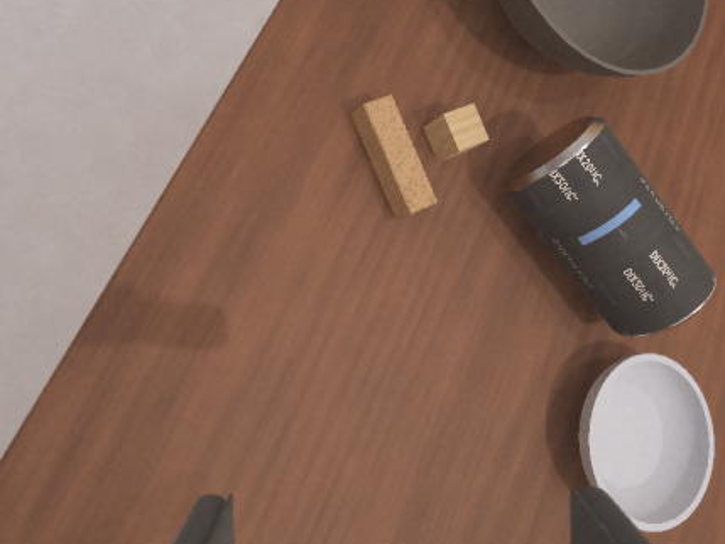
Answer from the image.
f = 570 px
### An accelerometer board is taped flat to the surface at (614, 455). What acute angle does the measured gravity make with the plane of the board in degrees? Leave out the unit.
90

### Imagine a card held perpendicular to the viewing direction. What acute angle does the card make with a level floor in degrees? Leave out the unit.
24

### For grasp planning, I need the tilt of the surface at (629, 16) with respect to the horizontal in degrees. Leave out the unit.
46

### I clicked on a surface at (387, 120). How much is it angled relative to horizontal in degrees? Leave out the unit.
0

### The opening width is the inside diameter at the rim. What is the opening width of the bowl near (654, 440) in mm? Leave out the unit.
94

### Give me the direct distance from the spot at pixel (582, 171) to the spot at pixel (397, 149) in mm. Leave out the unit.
98

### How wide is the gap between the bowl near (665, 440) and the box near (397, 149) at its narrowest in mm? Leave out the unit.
144

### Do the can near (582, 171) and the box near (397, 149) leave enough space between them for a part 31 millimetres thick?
yes

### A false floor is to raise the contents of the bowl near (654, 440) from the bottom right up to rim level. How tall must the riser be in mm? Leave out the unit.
21

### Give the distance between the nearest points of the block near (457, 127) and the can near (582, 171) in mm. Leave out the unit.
26

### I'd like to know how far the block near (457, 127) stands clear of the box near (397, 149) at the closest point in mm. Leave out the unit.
23

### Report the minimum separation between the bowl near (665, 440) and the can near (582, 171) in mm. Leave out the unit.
12

